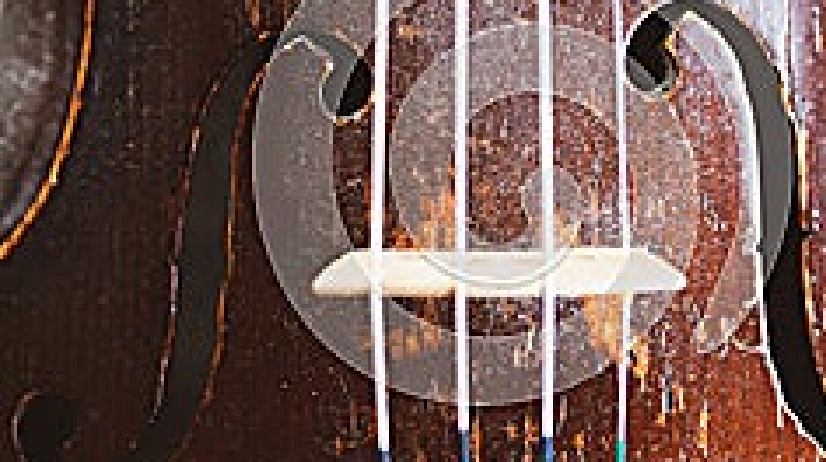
Relative to the camera, the violin bridge sits at a depth of 46.5 cm.
The estimated length of the violin bridge is 4.8 cm.
